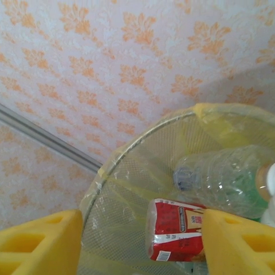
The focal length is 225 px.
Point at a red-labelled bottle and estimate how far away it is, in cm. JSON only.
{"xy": [177, 237], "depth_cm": 21.4}
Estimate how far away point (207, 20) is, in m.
0.27
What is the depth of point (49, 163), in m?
0.71
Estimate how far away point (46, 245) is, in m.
0.06
